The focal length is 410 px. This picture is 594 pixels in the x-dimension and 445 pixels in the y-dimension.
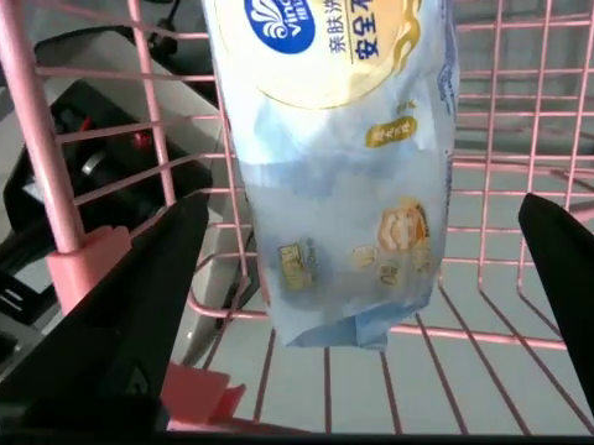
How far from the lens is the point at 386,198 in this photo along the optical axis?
0.453 feet

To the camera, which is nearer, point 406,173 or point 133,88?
point 406,173

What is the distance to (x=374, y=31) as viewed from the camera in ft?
0.415

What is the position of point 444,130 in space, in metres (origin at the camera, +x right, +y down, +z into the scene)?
(0.052, -0.032, 0.140)

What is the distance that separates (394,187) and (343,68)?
42mm

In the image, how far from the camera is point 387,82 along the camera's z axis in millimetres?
131

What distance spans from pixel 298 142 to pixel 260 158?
0.047 ft

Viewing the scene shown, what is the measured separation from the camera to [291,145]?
13.7 cm

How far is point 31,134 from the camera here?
13.2cm

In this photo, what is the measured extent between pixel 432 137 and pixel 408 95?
1.7cm

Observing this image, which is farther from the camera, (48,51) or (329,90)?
(48,51)

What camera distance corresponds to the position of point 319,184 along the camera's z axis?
0.458 feet

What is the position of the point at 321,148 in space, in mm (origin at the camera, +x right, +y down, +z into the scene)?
(8, -25, 137)

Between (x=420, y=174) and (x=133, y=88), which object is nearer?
(x=420, y=174)

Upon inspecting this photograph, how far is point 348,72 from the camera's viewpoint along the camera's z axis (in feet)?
0.421

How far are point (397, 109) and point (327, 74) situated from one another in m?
0.026

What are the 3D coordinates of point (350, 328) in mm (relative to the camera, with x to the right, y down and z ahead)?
(20, 40, 152)

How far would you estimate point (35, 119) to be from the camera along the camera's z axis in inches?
5.18

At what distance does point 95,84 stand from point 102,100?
0.084 feet

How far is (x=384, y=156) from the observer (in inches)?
5.40

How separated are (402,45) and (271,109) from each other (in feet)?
0.155
